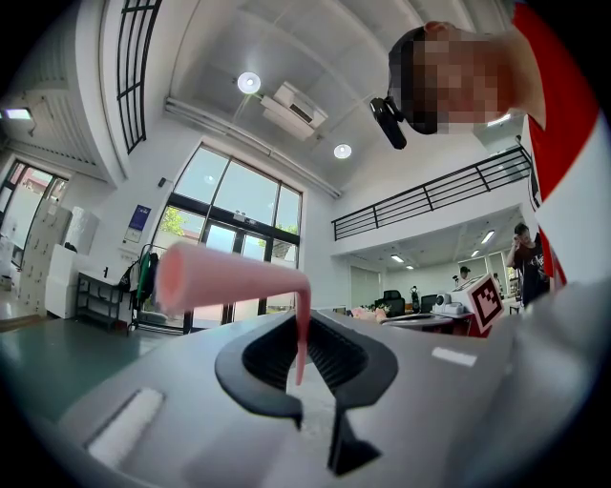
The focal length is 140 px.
The 3D distance between the surface at (293, 159) and the surface at (345, 268) comes to 13.3 ft.
The estimated depth of the surface at (423, 298) from the camera is 8.3 ft.
The camera sees the surface at (238, 195) at a depth of 11.0 ft.
The estimated distance from the surface at (256, 221) to the surface at (342, 255) is 10.6 ft.
The camera is separated from the surface at (325, 234) by 15.6 ft.
